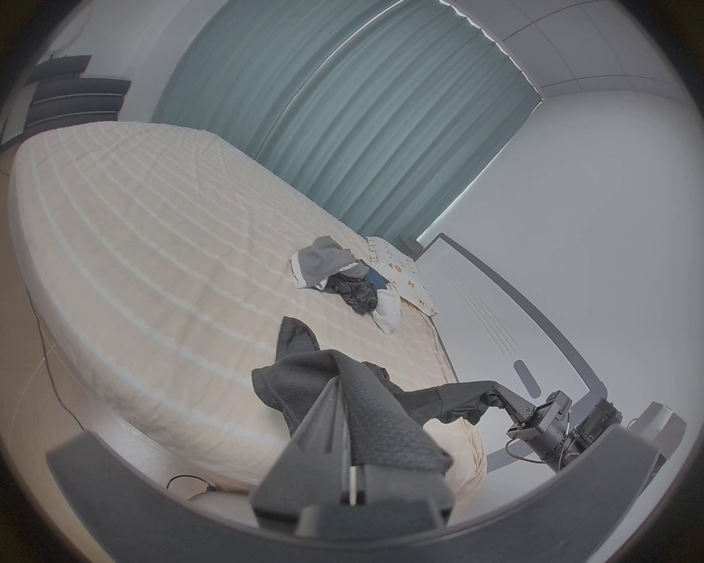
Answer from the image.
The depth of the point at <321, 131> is 4 ft.
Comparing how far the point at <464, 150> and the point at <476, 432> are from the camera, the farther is the point at <464, 150>.
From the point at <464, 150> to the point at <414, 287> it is 5 ft.
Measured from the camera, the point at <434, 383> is 2 ft away.
